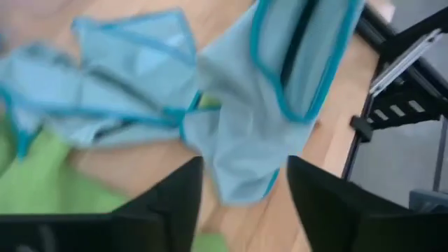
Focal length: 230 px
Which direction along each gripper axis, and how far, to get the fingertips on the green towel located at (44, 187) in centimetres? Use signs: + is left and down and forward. (17.9, 6.8, 7.9)
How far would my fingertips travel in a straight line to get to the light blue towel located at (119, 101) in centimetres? 19.2
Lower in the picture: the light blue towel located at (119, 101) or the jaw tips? the jaw tips
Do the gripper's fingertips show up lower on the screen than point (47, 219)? no
